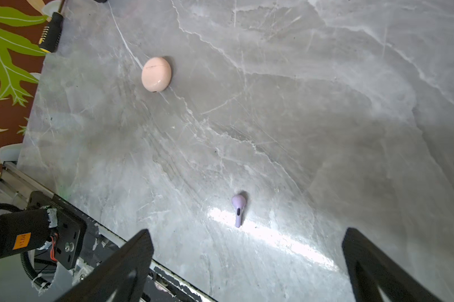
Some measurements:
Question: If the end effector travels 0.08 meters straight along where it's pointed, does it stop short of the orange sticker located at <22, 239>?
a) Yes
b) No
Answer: a)

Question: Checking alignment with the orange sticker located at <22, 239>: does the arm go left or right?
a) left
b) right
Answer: a)

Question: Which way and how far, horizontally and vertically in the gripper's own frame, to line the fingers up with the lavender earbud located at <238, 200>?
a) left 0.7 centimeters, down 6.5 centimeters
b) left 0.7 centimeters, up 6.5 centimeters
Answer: a)

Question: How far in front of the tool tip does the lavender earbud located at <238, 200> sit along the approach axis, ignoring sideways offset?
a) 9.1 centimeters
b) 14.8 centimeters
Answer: a)

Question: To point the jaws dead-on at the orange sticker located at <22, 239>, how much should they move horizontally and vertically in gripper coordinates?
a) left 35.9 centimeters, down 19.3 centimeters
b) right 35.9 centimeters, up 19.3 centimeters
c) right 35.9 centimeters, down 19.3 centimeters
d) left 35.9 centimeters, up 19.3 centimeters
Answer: a)

